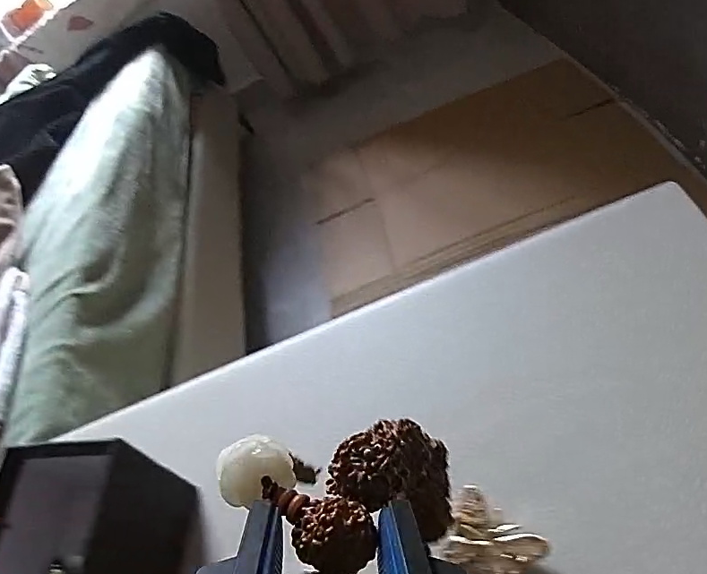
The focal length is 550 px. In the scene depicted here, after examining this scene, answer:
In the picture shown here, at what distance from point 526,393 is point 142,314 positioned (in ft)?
1.595

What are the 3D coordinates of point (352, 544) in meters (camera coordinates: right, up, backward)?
(0.000, -0.054, -0.107)

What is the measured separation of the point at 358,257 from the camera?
1024mm

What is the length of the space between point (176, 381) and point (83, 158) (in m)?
0.396

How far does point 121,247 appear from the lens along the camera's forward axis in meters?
0.620

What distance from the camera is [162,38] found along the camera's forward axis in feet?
3.551

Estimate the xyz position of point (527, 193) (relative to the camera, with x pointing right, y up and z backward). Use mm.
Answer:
(307, 172, -944)

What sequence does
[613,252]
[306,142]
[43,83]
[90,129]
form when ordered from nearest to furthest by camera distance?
[613,252] < [90,129] < [43,83] < [306,142]

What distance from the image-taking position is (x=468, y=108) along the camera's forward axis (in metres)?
1.194

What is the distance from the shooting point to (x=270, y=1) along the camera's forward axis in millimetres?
1299

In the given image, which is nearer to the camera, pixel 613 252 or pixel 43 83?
pixel 613 252

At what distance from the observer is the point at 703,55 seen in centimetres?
63.0

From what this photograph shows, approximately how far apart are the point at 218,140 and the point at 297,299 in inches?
16.74

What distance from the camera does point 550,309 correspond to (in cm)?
23.7

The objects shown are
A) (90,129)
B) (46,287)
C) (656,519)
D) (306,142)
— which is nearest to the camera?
(656,519)

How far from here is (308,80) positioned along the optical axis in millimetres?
1484

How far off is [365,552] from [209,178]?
977 millimetres

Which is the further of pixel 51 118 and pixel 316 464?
pixel 51 118

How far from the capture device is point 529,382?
219 millimetres

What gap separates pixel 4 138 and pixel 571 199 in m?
1.062

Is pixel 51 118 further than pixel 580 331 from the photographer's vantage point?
Yes

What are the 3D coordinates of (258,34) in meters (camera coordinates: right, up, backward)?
(-0.244, 0.694, -1.375)

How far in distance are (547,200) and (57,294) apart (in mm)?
769
